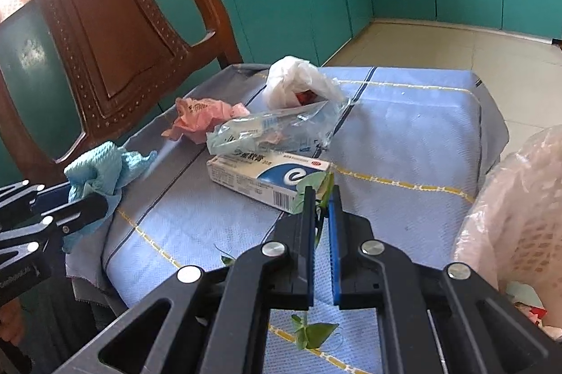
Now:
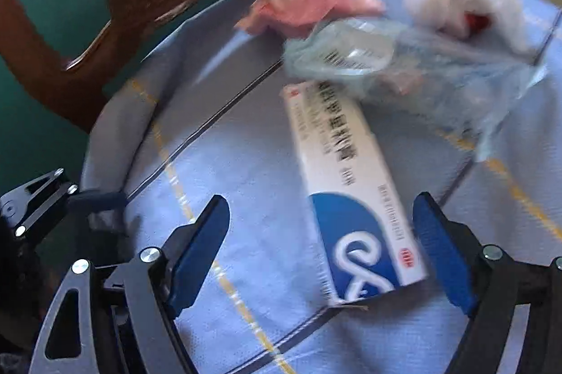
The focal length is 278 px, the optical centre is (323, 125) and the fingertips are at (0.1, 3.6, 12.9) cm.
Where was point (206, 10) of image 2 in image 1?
[142, 129]
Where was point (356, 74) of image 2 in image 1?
[249, 139]
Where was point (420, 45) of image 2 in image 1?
[275, 118]
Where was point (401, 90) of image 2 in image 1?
[274, 141]
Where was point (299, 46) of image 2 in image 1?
[212, 136]
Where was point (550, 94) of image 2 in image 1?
[363, 117]
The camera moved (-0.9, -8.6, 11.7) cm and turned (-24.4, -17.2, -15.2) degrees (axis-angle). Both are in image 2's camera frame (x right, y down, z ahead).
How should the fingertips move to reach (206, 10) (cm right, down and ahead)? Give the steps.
Same point in image 1: (142, 129)
Lens distortion: too large to triangulate
Estimated depth ~ 25.6 cm
Right of the camera ~ -12.2 cm
Down from the camera ~ -12.1 cm
From the fingertips = (right, down, depth) - fingertips = (-12.2, -12.1, 25.6) - (0.1, 3.6, 12.9) = (-12.3, -15.7, 12.7) cm
Would closing now pinch that exact spot? no
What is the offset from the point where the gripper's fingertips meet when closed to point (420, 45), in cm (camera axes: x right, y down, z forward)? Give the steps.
Same point in image 1: (275, 118)
Lens distortion: too large to triangulate
Estimated depth ~ 14.8 cm
Right of the camera ~ 5.6 cm
Down from the camera ~ -4.6 cm
From the fingertips = (right, down, depth) - fingertips = (5.6, -4.6, 14.8) - (0.1, 3.6, 12.9) = (5.5, -8.2, 1.9) cm
Would closing now pinch that exact spot? no
